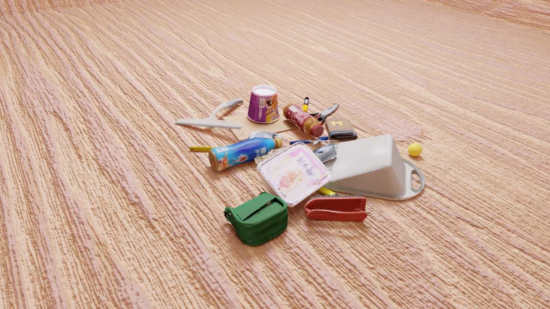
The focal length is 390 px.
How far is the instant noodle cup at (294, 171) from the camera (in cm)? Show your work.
Edges: (270, 190), (318, 157)
Actual size across the view: about 14.8 cm
Size in the image = sqrt((318 - 270)^2 + (190 - 157)^2) = 58 px
Depth = focal length * actual size / size in the image = 390 * 14.8 / 58 = 99.5 cm
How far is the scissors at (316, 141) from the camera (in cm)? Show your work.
Edges: (289, 143), (337, 140)
Actual size across the view: about 14.3 cm
Size in the image = sqrt((337 - 289)^2 + (143 - 140)^2) = 48 px
Depth = focal length * actual size / size in the image = 390 * 14.3 / 48 = 116.2 cm
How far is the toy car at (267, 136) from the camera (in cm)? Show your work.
Edges: (250, 134), (282, 144)
Actual size across the view: about 10.3 cm
Size in the image = sqrt((282 - 250)^2 + (144 - 134)^2) = 34 px
Depth = focal length * actual size / size in the image = 390 * 10.3 / 34 = 118.1 cm
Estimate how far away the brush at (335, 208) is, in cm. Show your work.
Edges: (304, 208), (365, 208)
Actual size across the view: about 14.6 cm
Size in the image = 365 - 304 = 61 px
Depth = focal length * actual size / size in the image = 390 * 14.6 / 61 = 93.3 cm
